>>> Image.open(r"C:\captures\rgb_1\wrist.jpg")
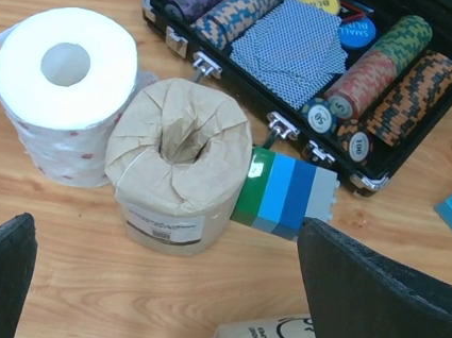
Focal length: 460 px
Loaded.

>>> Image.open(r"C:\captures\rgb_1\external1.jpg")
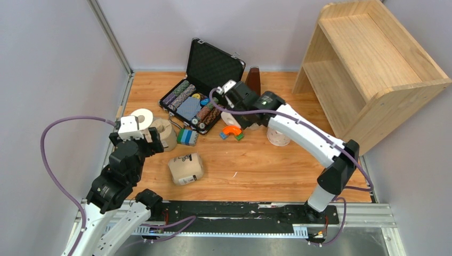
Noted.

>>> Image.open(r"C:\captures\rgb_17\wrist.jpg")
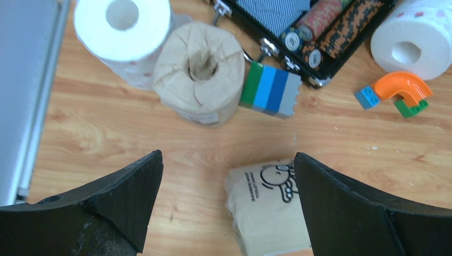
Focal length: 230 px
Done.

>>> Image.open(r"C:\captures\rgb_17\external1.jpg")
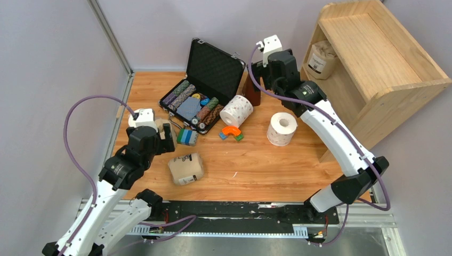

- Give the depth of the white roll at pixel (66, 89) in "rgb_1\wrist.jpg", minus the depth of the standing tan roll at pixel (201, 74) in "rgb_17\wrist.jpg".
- 59 millimeters
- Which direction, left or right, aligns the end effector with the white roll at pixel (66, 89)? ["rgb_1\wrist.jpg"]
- left
